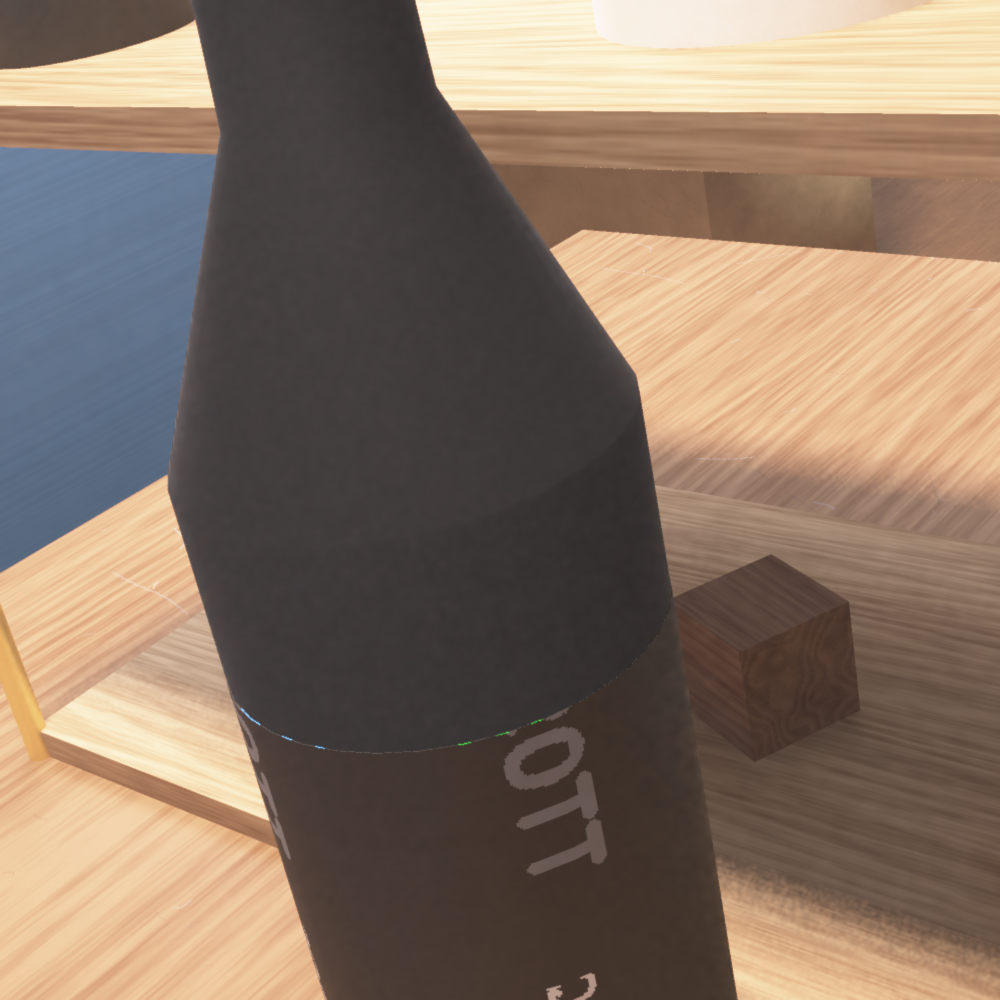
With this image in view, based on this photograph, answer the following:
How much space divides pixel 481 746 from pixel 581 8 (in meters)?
0.190

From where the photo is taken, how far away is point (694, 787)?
282mm

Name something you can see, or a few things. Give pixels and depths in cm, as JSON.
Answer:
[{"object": "cube", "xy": [767, 656], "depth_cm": 44.5}]

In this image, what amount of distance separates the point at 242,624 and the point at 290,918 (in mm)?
224

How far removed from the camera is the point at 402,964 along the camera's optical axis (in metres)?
0.268

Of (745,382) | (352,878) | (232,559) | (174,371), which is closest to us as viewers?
(232,559)

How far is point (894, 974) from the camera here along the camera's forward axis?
378 millimetres

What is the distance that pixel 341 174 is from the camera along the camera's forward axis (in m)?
0.226

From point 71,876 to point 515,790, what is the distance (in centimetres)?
27.5

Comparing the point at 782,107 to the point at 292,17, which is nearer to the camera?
the point at 292,17

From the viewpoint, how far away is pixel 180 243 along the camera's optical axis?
82.9 centimetres

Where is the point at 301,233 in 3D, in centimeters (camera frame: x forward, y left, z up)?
(22.8, 2.7, 3.7)

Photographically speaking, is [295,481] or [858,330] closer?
[295,481]

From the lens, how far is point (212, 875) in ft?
1.552

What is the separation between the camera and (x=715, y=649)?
0.453 metres

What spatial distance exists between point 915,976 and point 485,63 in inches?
8.77

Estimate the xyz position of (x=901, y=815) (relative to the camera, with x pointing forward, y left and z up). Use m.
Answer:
(0.426, -0.103, -0.081)

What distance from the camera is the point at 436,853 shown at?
25.5 cm
